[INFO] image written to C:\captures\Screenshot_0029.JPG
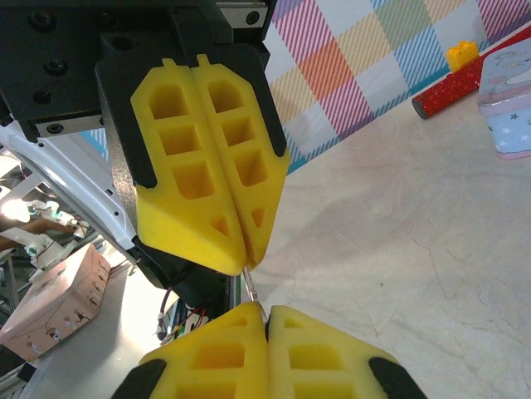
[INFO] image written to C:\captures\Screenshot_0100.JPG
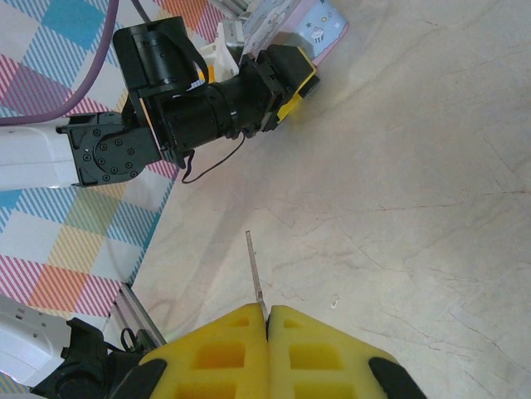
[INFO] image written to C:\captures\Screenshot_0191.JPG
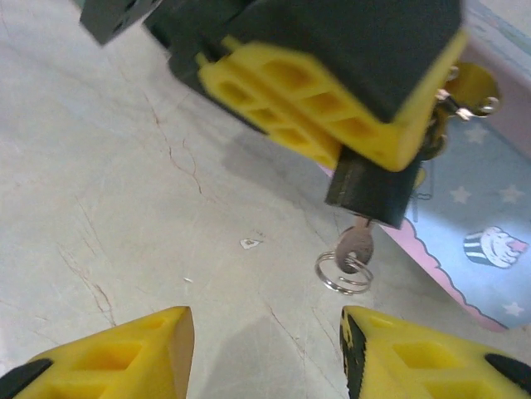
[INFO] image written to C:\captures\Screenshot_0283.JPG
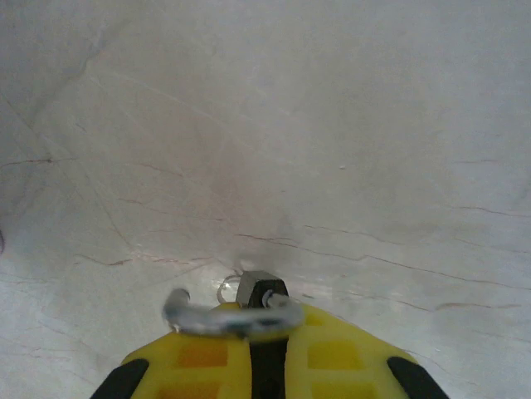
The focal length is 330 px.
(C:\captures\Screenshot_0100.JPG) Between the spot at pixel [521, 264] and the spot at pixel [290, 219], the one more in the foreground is the spot at pixel [521, 264].
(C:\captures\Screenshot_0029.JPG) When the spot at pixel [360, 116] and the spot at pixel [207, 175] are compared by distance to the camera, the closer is the spot at pixel [207, 175].
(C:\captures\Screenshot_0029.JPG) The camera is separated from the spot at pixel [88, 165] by 38.5 centimeters.
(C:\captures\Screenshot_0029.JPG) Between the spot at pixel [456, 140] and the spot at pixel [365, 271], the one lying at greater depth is the spot at pixel [456, 140].
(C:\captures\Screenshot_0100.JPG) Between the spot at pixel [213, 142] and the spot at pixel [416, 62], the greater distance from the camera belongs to the spot at pixel [213, 142].
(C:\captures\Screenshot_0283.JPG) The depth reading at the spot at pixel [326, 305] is 13.3 centimeters.
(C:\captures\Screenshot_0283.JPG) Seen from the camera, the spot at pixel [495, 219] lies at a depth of 11.1 centimeters.
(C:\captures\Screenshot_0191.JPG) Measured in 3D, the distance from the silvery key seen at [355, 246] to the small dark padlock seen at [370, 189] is 2.2 centimeters.
